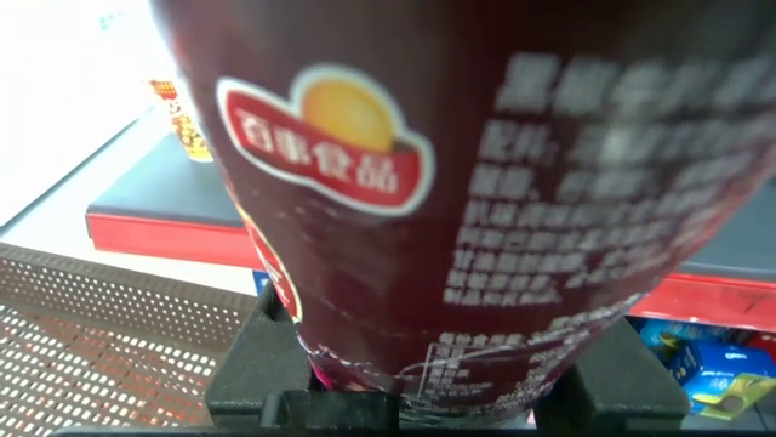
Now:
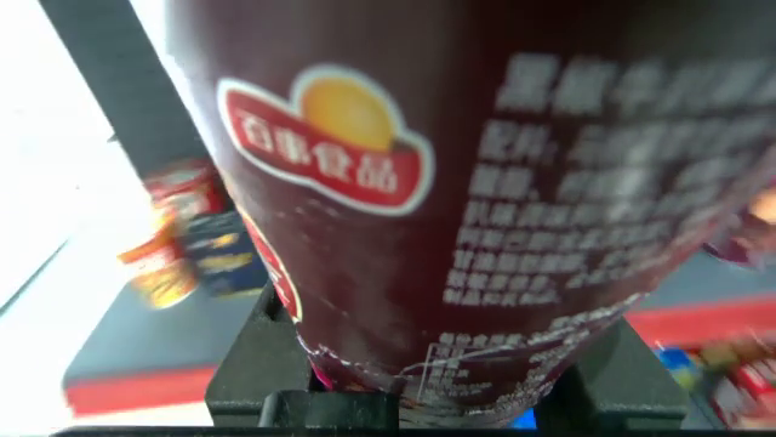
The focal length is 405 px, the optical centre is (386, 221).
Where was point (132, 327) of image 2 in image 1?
[169, 171]
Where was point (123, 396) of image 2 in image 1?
[146, 235]
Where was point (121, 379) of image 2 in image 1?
[147, 217]
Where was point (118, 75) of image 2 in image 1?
out of view
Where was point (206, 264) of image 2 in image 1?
hidden
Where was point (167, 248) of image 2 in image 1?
hidden
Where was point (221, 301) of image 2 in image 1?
hidden
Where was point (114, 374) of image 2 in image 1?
[141, 211]
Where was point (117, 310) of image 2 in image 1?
[157, 153]
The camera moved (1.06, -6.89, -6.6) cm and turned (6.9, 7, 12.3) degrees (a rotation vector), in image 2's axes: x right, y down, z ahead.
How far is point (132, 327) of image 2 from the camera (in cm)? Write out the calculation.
Same point in image 1: (169, 171)
Lens distortion: small
Without the rotation = (169, 171) rotated by (-6.9, -7, -12.3) degrees = (100, 274)
Disparity in y = 274 - 327 = -53 px
Pixels from centre = 274 - 221 = 53 px
Depth = (focal length × move down - pixels from centre × move ahead) / disparity = (405 × (-6.89) - 53 × (-6.6)) / (-53) = (-2790.45 - (-349.8)) / (-53) = -2440.65 / (-53) = 46.1 cm
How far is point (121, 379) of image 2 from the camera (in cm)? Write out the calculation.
Same point in image 1: (147, 217)
Lens distortion: small
Without the rotation = (147, 217) rotated by (-6.9, -7, -12.3) degrees = (82, 329)
Disparity in y = 329 - 379 = -50 px
Pixels from centre = 329 - 221 = 108 px
Depth = (focal length × move down - pixels from centre × move ahead) / disparity = (405 × (-6.89) - 108 × (-6.6)) / (-50) = (-2790.45 - (-712.8)) / (-50) = -2077.65 / (-50) = 41.6 cm
